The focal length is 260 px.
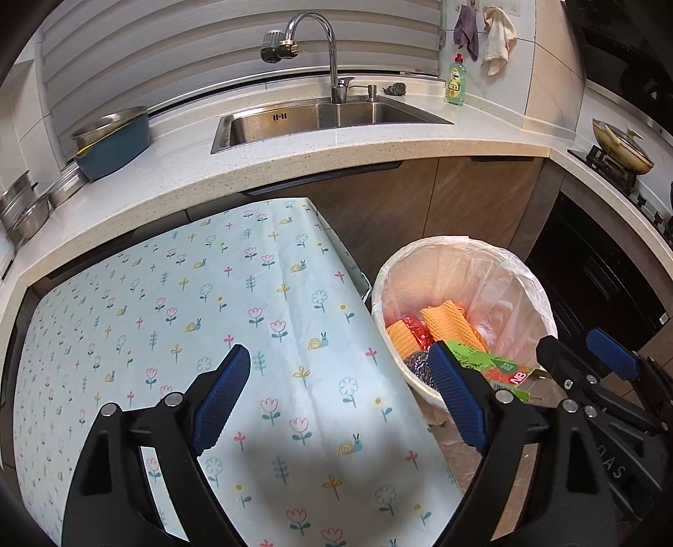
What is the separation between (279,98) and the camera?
2.411ft

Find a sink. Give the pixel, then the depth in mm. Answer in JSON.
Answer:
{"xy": [320, 118], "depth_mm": 765}

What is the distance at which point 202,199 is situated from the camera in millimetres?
360

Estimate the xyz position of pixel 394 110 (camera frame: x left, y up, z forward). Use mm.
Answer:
(-179, 514, 687)

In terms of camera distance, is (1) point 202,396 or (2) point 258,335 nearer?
(1) point 202,396

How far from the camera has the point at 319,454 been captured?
0.527 ft

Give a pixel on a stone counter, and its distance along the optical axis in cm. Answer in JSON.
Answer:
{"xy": [295, 156], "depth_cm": 37.3}

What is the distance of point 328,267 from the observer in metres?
0.290

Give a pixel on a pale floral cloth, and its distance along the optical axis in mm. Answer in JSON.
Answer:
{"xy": [189, 303], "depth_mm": 262}

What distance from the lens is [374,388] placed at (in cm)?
19.7

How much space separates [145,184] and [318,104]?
0.611 meters

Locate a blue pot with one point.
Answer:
(114, 143)

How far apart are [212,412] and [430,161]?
548 mm

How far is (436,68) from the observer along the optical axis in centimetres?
83.9

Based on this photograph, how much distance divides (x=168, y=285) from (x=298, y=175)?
25.9 cm

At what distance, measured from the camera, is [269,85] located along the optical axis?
70.4 centimetres

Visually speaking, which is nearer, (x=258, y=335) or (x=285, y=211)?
(x=258, y=335)

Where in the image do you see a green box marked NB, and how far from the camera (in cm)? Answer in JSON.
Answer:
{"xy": [496, 366], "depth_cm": 23.4}

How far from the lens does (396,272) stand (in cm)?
34.1

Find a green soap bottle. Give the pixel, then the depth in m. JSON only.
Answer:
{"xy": [455, 82], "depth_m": 0.700}

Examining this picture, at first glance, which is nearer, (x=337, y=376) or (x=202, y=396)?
(x=202, y=396)

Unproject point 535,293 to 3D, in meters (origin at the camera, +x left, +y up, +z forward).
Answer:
(-0.271, -0.028, 0.278)

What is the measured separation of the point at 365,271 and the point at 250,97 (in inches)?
27.38
